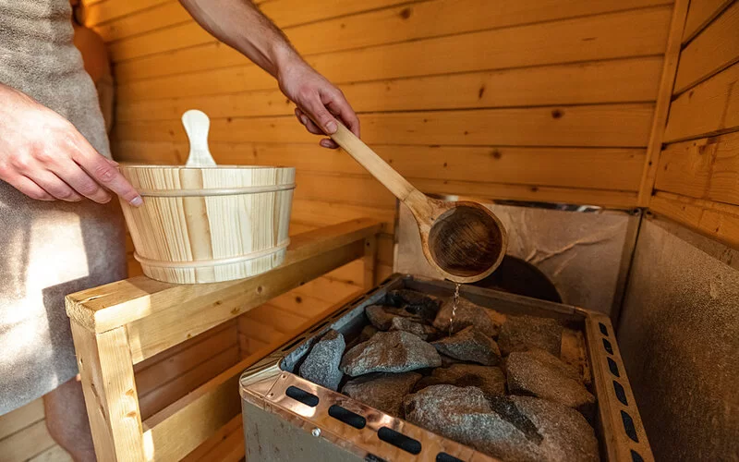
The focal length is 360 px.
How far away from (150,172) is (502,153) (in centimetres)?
96

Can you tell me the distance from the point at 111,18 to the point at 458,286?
2.35 m

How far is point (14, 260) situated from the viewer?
69 cm

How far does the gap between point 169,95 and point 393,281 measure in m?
1.66

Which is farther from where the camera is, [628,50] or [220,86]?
[220,86]

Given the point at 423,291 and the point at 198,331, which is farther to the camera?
the point at 423,291

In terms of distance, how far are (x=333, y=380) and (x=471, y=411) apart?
244 mm

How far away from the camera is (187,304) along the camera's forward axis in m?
0.66

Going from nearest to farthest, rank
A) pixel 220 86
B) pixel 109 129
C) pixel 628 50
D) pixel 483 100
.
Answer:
pixel 628 50
pixel 483 100
pixel 220 86
pixel 109 129

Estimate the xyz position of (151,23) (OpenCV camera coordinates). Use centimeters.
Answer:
(-111, -105, 181)

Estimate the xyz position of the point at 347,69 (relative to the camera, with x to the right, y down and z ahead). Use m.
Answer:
(-0.08, -0.60, 1.33)

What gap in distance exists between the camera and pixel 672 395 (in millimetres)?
658

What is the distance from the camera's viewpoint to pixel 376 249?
1.38m

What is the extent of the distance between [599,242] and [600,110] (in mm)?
367

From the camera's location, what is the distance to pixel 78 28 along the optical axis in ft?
6.57

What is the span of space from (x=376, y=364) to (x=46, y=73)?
2.90ft

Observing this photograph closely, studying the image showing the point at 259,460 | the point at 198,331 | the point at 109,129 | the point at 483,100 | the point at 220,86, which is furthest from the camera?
the point at 109,129

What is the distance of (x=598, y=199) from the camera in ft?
3.39

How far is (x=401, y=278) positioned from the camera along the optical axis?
3.40ft

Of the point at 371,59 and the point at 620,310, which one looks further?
the point at 371,59

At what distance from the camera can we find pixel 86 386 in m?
0.60

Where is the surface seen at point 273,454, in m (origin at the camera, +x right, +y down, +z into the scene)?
(-0.15, 0.35, 0.56)

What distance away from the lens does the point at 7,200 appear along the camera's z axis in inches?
26.8
